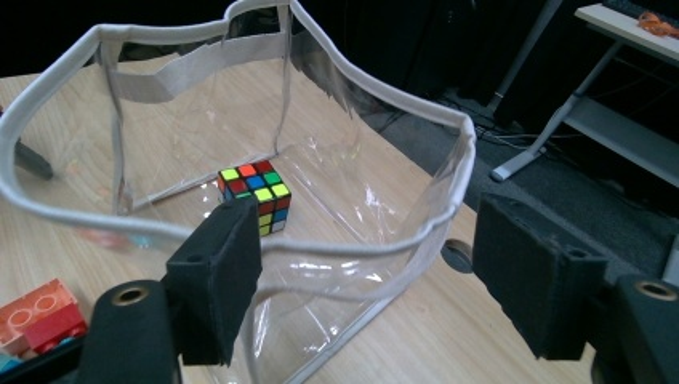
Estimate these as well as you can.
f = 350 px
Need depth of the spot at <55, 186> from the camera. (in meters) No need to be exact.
Seen from the camera, the spot at <55, 186> lies at a depth of 0.36 meters.
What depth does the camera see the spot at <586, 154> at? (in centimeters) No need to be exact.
In camera coordinates, the spot at <586, 154> has a depth of 184 centimeters.
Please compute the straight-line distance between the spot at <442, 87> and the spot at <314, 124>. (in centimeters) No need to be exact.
The distance from the spot at <442, 87> to the spot at <314, 124> is 170 centimeters.
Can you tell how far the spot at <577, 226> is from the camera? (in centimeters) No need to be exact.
Measured from the camera, the spot at <577, 226> is 155 centimeters away.
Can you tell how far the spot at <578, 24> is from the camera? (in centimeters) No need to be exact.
Along the camera's viewing axis, the spot at <578, 24> is 158 centimeters out.
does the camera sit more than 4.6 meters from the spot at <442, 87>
no
